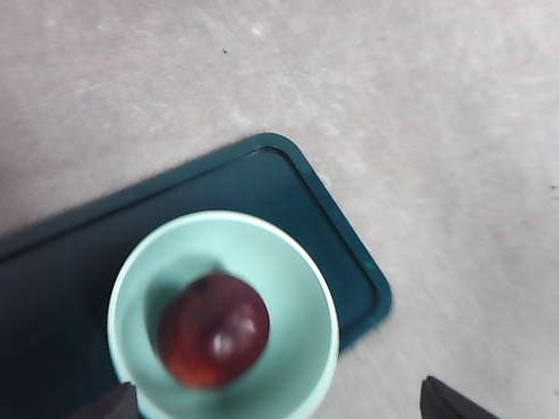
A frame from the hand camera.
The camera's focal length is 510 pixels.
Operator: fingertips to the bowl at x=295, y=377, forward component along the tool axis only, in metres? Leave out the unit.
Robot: 0.143
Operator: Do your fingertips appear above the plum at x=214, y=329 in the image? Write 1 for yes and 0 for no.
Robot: 0
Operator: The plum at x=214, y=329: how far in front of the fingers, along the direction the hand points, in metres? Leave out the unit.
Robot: 0.131
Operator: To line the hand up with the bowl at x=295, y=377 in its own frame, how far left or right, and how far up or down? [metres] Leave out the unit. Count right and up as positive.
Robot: [0.007, -0.086]
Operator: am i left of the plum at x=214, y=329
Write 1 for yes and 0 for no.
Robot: 0
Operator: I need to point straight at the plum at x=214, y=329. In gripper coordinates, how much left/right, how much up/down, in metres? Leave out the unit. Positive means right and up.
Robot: [-0.035, -0.050]
